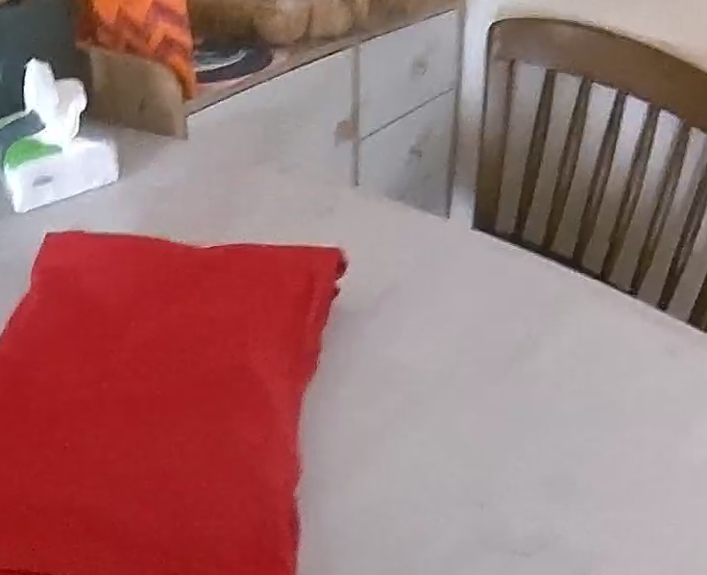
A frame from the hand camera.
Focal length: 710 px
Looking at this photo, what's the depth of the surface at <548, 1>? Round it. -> 32 inches
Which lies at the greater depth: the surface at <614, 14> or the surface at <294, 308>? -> the surface at <614, 14>
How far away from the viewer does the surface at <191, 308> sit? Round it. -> 13 inches
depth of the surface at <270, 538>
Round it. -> 10 inches
